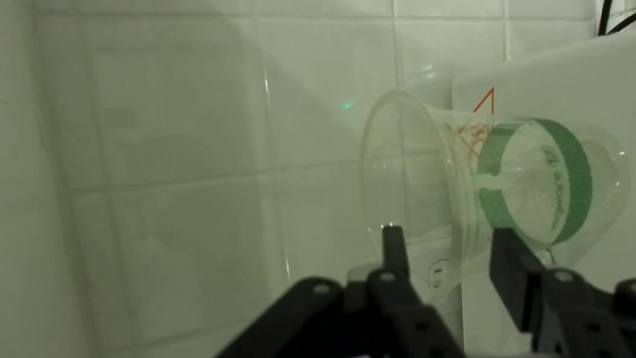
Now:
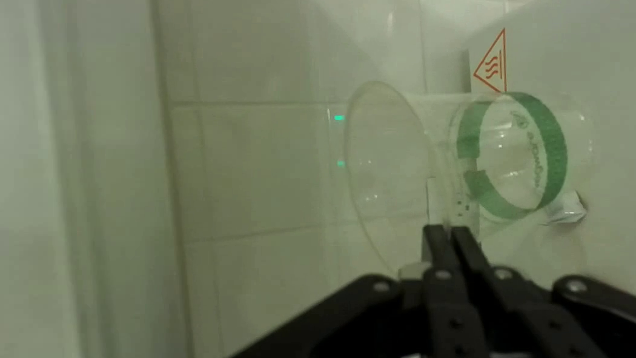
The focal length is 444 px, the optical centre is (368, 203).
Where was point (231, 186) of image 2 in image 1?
[152, 280]
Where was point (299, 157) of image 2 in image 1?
[239, 237]
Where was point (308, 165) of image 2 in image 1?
[250, 245]
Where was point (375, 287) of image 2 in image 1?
on the gripper
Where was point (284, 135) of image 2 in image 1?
[220, 214]
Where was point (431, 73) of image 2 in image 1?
[408, 119]
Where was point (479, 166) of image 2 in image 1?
moved
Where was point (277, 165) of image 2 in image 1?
[210, 249]
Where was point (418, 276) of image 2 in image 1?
on the gripper
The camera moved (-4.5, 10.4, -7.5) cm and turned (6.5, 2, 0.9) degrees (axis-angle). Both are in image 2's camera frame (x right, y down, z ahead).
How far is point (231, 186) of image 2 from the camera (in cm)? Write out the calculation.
Match in image 1: (152, 280)
Lens distortion: small
With the camera's turn undone = (152, 280) rotated by (-6.5, -2, -0.9) degrees = (128, 339)
Shift in y = 339 − 186 = 153 px
Pixels from centre = 339 − 203 = 136 px
Depth = (focal length × move down − pixels from centre × move ahead) ÷ shift = (444 × 10.4 − 136 × (-7.5)) ÷ 153 = (4617.6 − (-1020)) ÷ 153 = 5637.6 ÷ 153 = 36.8 cm
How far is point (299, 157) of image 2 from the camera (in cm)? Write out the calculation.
Match in image 1: (239, 237)
Lens distortion: small
With the camera's turn undone = (239, 237) rotated by (-6.5, -2, -0.9) degrees = (221, 291)
Shift in y = 291 − 157 = 134 px
Pixels from centre = 291 − 203 = 88 px
Depth = (focal length × move down − pixels from centre × move ahead) ÷ shift = (444 × 10.4 − 88 × (-7.5)) ÷ 134 = (4617.6 − (-660)) ÷ 134 = 5277.6 ÷ 134 = 39.4 cm
